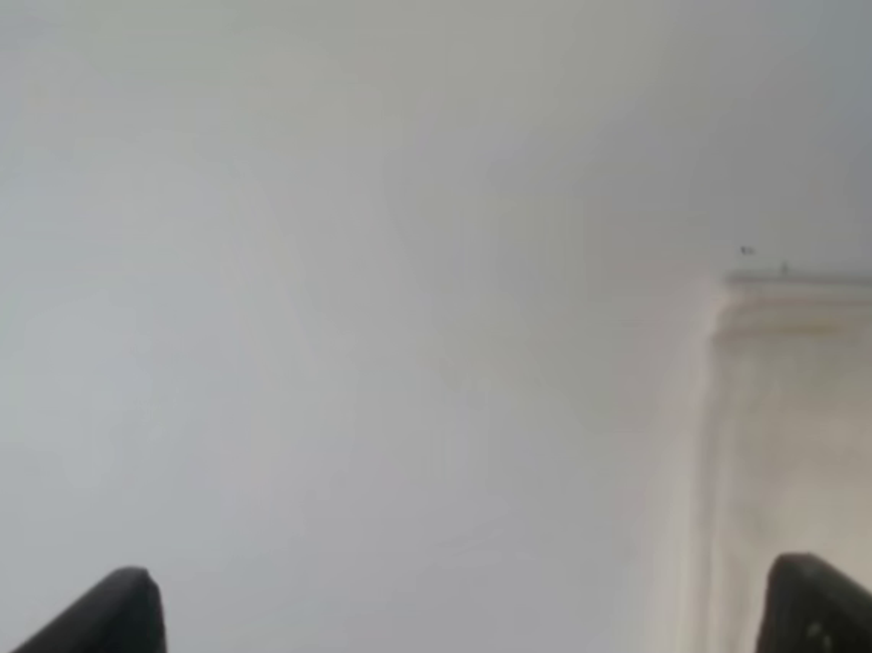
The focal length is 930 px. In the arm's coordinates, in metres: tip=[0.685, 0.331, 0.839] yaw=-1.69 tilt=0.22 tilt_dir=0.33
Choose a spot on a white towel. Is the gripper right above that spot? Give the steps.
White towel: at (805, 424)
Spot straight below the gripper: (476, 434)
Error right in the picture ≈ 0.068 m
Error up in the picture ≈ 0.004 m
Picture right, in the arm's axes = (cos(yaw), sin(yaw)) = (cos(-1.69), sin(-1.69)) = (-0.119, -0.993)
Picture up, in the arm's axes = (-sin(yaw), cos(yaw)) = (0.993, -0.119)
Move = error right × picture right + error up × picture up = 0.068 × (-0.119, -0.993) + 0.004 × (0.993, -0.119) = (-0.004, -0.068) m
Target = tip + move = (0.685, 0.331) + (-0.004, -0.068) = (0.681, 0.263) m
Length of the move = √((-0.004)² + (-0.068)²) = 0.068 m
Lined up (within 0.02 m)? 0.068 ≥ 0.02, so no
